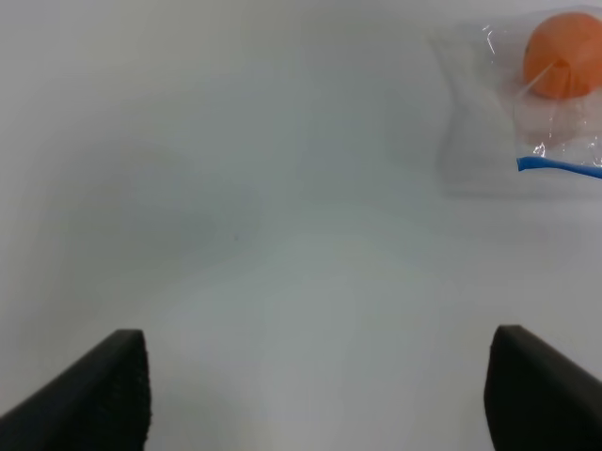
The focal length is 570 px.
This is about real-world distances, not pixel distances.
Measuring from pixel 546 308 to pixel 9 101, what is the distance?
39.7 cm

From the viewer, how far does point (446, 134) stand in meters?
0.414

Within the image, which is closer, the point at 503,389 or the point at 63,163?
the point at 503,389

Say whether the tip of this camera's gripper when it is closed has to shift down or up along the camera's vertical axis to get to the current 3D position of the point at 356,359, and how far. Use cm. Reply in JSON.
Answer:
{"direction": "down", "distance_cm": 5.0}

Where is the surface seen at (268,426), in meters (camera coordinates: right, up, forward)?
(-0.022, -0.115, 0.333)

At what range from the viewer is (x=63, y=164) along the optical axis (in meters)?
0.399

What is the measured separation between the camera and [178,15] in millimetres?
453

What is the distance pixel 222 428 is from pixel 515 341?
0.843ft

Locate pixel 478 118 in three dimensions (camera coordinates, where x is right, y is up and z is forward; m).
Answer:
(0.126, 0.081, 0.420)

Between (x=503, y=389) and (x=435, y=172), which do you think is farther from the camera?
(x=435, y=172)

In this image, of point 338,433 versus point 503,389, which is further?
point 338,433

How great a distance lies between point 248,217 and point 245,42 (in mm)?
148

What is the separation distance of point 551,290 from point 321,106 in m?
0.203

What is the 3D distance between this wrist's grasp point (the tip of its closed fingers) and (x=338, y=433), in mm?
226

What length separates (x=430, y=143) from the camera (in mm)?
411

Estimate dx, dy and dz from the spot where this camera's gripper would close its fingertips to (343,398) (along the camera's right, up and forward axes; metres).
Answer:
(0.019, -0.071, 0.216)

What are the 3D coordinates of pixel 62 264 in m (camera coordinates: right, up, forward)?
(-0.158, -0.023, 0.373)

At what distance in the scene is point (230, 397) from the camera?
0.340 metres

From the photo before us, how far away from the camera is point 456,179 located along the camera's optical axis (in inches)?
15.72

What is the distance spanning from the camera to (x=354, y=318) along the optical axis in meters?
0.359

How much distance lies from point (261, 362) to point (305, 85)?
0.681ft

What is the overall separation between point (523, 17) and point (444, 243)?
213mm

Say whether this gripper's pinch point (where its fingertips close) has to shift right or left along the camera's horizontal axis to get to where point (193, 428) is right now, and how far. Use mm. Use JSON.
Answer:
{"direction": "left", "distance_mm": 69}

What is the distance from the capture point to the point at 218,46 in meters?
0.442

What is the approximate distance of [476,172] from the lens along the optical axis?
402 mm
